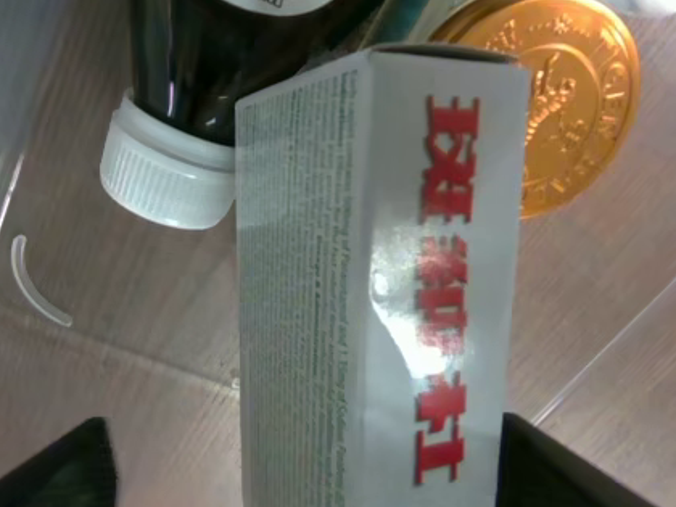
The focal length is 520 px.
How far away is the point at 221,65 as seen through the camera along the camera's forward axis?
9.6 centimetres

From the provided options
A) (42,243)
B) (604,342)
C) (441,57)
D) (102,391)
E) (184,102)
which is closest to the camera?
(441,57)

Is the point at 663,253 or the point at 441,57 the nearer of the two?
the point at 441,57

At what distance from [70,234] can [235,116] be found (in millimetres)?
72

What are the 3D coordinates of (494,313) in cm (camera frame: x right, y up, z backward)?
(2.1, -0.8, -7.3)

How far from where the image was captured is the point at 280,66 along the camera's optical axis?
0.10 m

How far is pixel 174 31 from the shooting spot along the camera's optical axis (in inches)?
3.68

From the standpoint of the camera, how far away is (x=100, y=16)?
11.9 cm

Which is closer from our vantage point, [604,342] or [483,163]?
[483,163]

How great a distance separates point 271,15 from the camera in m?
0.09

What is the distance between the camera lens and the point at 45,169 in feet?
0.44

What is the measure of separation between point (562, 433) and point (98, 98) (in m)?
0.21

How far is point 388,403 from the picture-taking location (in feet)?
0.23

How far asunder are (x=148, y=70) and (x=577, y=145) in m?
0.08

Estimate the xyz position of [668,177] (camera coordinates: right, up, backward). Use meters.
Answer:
(0.103, 0.024, -0.168)

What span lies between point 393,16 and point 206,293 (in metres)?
0.10

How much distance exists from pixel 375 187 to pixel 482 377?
3.1cm

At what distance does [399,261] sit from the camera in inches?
2.70

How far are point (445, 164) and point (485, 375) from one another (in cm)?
3.0

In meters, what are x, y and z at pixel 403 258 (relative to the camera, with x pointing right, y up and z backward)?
(0.008, -0.001, -0.068)

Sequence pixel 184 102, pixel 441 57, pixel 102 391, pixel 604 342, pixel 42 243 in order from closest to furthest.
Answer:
pixel 441 57 → pixel 184 102 → pixel 42 243 → pixel 102 391 → pixel 604 342

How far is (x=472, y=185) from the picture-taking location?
68 mm

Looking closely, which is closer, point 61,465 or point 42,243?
point 61,465
